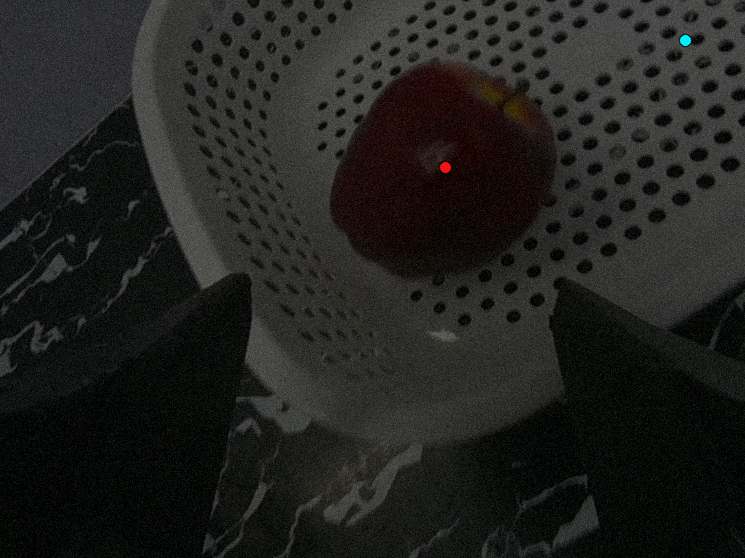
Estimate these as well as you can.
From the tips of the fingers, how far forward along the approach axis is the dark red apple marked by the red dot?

5.6 cm in the pointing direction.

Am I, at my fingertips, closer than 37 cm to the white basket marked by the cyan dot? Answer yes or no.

yes

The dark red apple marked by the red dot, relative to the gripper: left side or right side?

That's right.

